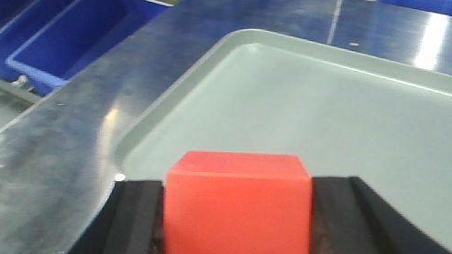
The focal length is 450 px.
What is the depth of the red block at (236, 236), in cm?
10.0
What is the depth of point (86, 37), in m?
1.297
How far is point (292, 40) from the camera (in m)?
0.494
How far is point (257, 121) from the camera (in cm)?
42.3
